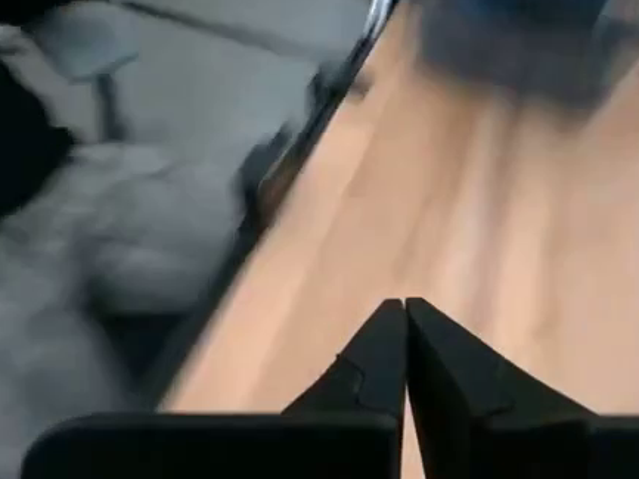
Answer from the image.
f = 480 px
(1) I'm trying to tell which is farther from the camera, the spot at pixel (554, 327) or the spot at pixel (455, 140).
Solution: the spot at pixel (455, 140)
(2) Tell me if the spot at pixel (247, 266) is nearer to the camera than 20 centimeters. Write 1 for yes and 0 for no.
Solution: 0
(3) The spot at pixel (579, 9) is how far from the spot at pixel (318, 221)?
Solution: ~29.7 centimeters
(4) Which is the closer of the two, the spot at pixel (164, 283) or the spot at pixel (579, 9)?
Solution: the spot at pixel (579, 9)
(5) I wonder if the spot at pixel (318, 221) is further away from the camera than the spot at pixel (477, 28). Write 1 for yes and 0 for no.
Solution: 0
